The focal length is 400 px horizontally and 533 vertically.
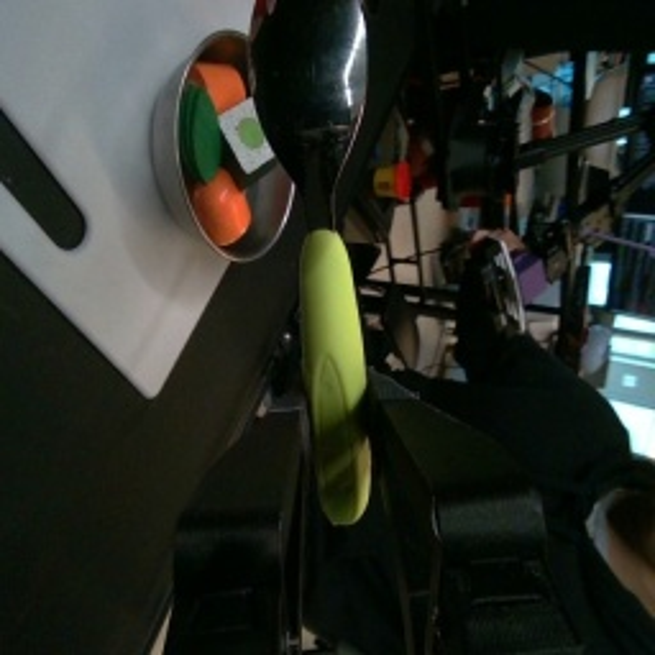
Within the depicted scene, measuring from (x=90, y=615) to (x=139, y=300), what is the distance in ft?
0.565

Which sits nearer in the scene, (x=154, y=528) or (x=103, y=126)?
(x=103, y=126)

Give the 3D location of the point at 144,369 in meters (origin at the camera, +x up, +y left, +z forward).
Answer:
(-0.022, 0.130, 0.294)

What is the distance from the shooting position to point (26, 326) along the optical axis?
0.227 m

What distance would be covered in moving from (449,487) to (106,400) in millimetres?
263

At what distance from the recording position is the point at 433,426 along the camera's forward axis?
0.323 feet

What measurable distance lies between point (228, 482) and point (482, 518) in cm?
4.9

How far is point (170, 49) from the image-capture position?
27.9 centimetres

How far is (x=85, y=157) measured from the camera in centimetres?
24.2

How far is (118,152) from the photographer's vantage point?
25.9 centimetres

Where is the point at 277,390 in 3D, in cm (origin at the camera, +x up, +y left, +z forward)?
(-4.8, 4.6, 42.8)

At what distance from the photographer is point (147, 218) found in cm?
28.1

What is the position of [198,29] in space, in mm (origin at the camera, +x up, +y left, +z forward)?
(169, 92, 296)

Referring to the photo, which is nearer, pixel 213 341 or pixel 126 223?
pixel 126 223

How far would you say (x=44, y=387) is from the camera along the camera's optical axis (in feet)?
0.787

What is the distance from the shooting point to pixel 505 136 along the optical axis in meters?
0.687

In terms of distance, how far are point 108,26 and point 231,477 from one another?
0.255 m

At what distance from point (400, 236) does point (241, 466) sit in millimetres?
1552

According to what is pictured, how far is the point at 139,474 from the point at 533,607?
0.297 m

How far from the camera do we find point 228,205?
0.295 meters

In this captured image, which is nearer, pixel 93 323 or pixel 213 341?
pixel 93 323

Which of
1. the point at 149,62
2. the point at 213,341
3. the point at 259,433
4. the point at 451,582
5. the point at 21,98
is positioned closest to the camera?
the point at 451,582

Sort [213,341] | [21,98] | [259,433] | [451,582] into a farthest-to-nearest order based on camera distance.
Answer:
1. [213,341]
2. [21,98]
3. [259,433]
4. [451,582]
